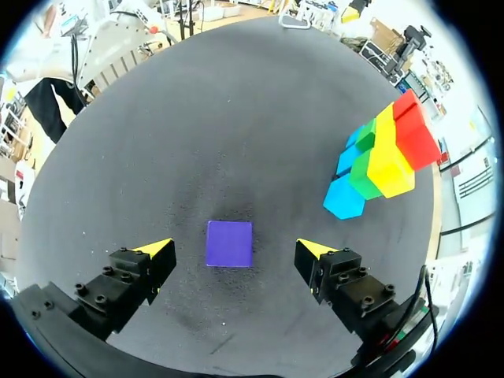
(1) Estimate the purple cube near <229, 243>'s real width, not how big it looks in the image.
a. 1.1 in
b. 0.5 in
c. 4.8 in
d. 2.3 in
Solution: a
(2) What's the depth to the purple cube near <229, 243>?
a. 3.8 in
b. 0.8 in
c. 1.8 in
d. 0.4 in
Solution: a
